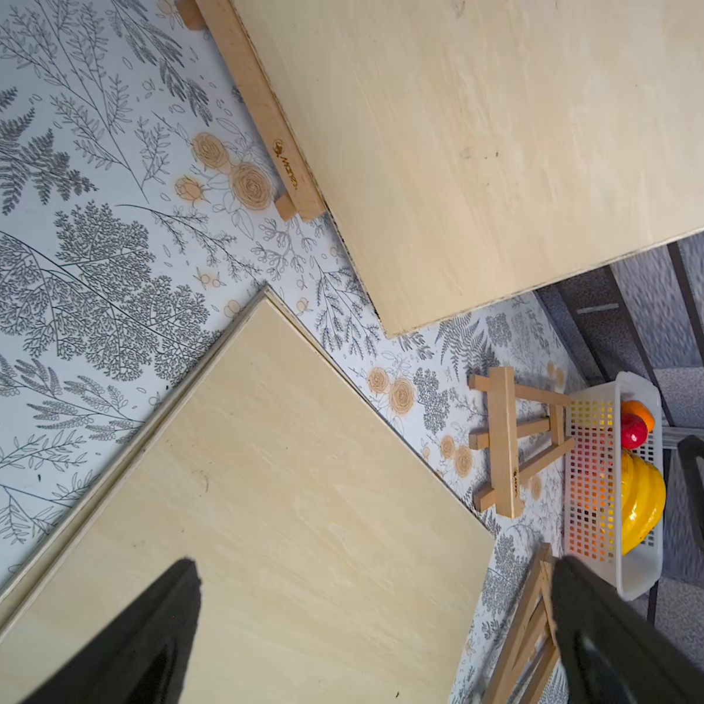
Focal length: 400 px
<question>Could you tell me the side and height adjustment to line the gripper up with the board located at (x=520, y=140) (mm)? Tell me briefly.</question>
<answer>105 mm to the right and 85 mm up should do it.</answer>
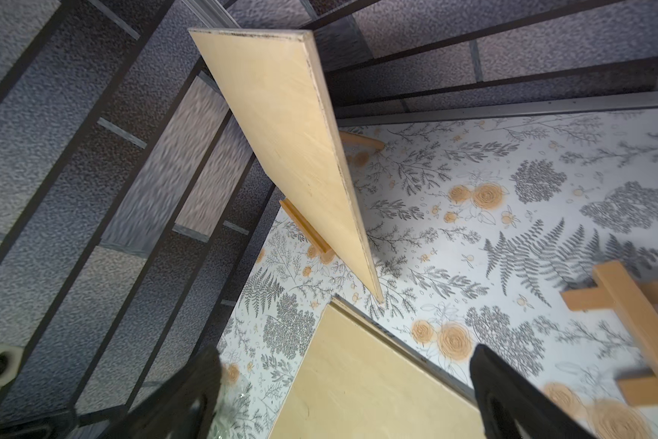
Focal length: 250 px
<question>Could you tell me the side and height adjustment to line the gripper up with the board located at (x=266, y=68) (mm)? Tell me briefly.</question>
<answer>69 mm to the left and 97 mm up should do it.</answer>
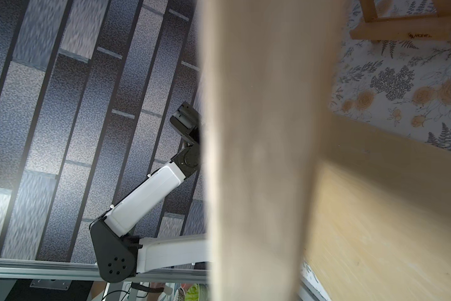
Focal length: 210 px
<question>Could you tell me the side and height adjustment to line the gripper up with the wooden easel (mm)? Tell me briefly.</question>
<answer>271 mm to the right and 92 mm up should do it.</answer>
